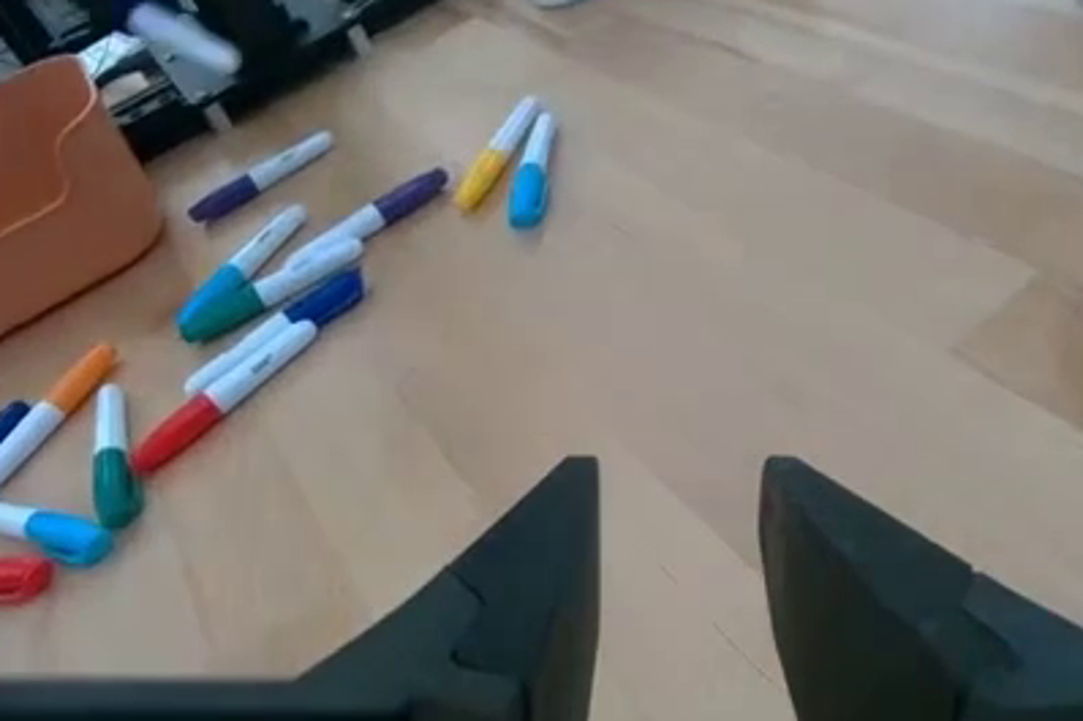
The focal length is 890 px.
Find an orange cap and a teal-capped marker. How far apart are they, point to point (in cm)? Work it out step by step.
Orange cap: at (82, 379), depth: about 38.3 cm
Teal-capped marker: at (118, 501), depth: about 31.7 cm
Offset across the image: about 6.8 cm
Depth offset = 38.3 - 31.7 = 6.6 cm
Straight-line distance = sqrt(offset across the image^2 + depth offset^2) = sqrt(6.8^2 + 6.6^2) = 9.5 cm
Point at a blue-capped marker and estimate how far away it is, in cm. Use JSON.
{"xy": [72, 537], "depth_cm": 30.9}
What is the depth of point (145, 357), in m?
0.394
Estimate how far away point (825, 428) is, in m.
0.266
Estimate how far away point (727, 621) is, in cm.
23.1
